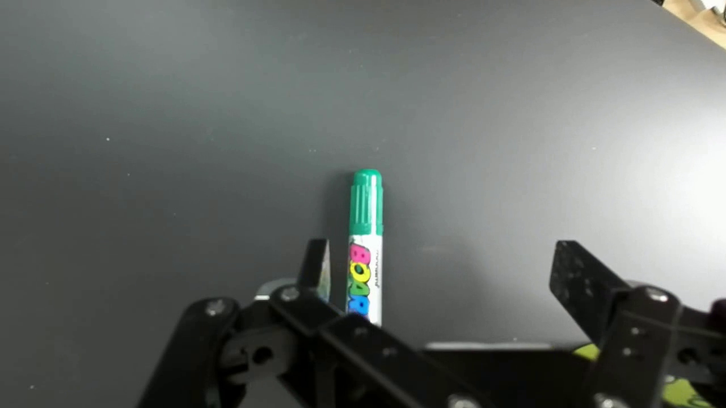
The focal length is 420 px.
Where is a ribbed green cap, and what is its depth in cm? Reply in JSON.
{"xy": [366, 190], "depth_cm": 20.9}
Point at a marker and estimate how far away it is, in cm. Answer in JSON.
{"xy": [364, 304], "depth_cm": 20.3}
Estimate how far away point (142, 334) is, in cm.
21.4
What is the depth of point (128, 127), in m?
0.22
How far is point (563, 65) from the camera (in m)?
0.23
